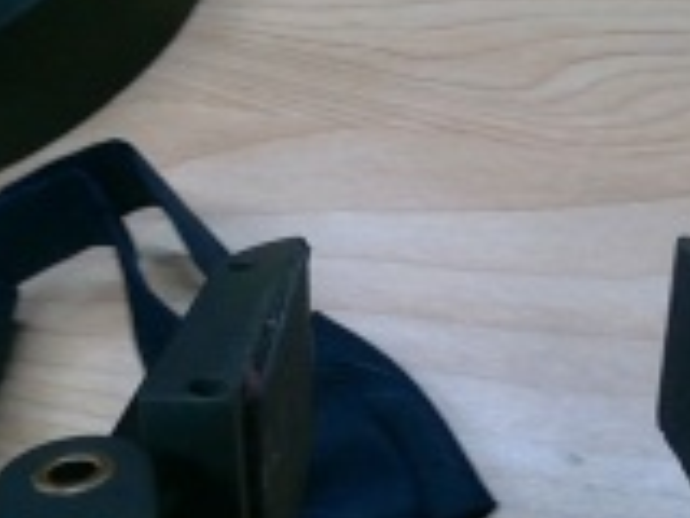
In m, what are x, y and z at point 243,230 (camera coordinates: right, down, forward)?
(-0.019, -0.005, 0.183)

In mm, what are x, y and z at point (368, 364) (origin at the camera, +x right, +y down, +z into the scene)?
(4, 17, 150)

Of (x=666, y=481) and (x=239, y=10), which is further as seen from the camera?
(x=239, y=10)

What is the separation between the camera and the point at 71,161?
0.168m

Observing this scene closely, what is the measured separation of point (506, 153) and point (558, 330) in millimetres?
41

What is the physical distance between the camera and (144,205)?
179 mm

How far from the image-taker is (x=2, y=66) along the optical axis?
0.636 ft

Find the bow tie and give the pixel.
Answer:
(364, 438)

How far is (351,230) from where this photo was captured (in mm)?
177

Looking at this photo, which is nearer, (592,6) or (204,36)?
(592,6)

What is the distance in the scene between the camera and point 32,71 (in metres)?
0.198

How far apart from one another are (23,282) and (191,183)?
0.124 feet

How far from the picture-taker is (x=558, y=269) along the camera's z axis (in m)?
0.161

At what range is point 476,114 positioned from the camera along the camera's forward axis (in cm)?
18.7

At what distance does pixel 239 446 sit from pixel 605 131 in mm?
126

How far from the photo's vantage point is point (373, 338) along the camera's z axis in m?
0.161

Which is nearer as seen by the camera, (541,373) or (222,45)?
(541,373)

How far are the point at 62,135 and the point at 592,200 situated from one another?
0.117 metres
